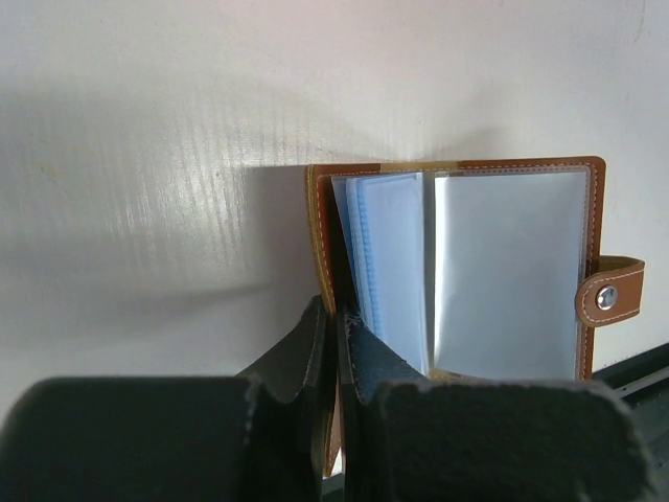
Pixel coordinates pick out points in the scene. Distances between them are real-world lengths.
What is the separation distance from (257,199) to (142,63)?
2.25 inches

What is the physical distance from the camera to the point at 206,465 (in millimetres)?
30

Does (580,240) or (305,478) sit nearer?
(305,478)

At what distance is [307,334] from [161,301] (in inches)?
2.80

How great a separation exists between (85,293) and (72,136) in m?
0.05

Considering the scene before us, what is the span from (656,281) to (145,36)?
33.7cm

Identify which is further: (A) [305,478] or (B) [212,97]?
(B) [212,97]

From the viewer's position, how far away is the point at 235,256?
157 mm

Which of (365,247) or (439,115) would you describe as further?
(439,115)

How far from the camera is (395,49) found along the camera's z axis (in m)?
0.17

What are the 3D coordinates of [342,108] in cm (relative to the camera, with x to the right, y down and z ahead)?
(0.5, -5.9, 16.4)

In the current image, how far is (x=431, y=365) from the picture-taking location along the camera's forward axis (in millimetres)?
168

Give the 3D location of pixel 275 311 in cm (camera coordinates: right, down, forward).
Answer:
(-2.2, 2.2, 16.7)

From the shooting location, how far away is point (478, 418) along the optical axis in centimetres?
3.2

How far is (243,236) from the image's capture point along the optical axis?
0.514 ft

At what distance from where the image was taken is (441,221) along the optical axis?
159mm

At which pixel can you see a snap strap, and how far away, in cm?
(609, 295), 15.7 cm

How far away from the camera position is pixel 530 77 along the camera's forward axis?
0.20 m
